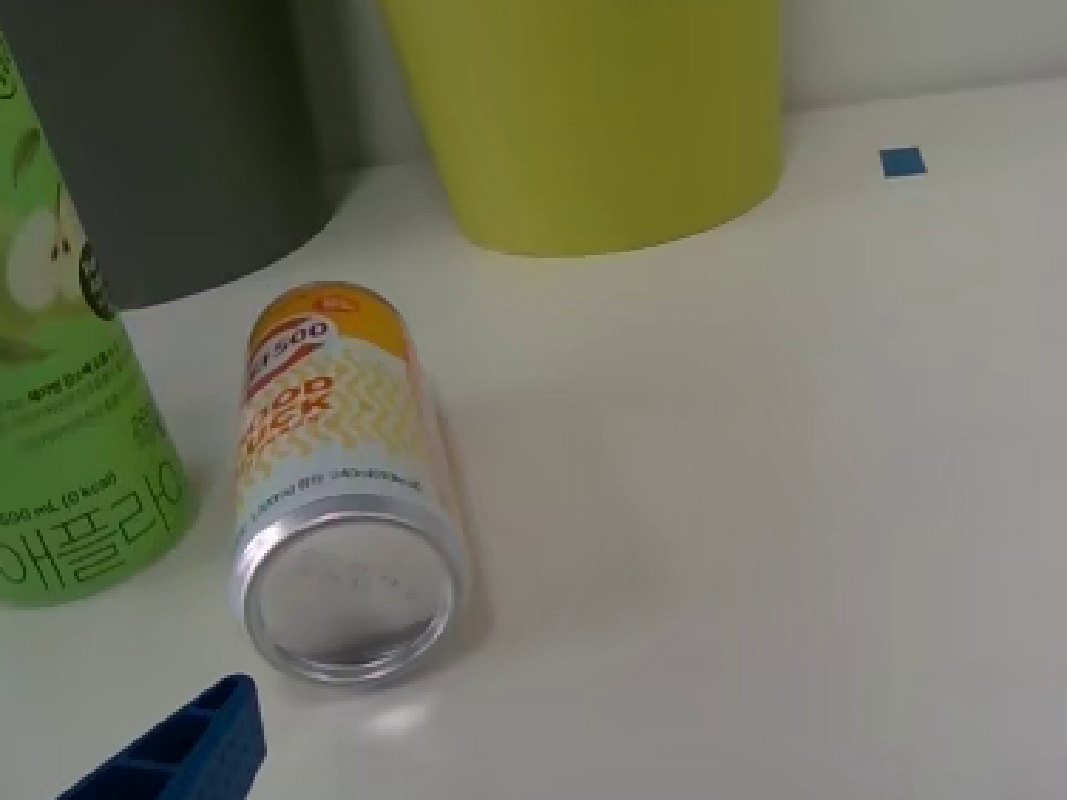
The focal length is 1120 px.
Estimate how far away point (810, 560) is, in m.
0.28
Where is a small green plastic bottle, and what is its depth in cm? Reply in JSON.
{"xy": [80, 463], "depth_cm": 29.2}
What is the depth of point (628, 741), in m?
0.24
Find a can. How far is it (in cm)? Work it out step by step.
Location: (347, 514)
Endpoints: (236, 482), (449, 482)
Apparent size = 449 - 236 = 213 px
Actual size ≈ 4.9 cm
Depth = focal length · actual size / apparent size = 1120 · 4.9 / 213 = 25.8 cm
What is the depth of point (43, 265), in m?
0.28
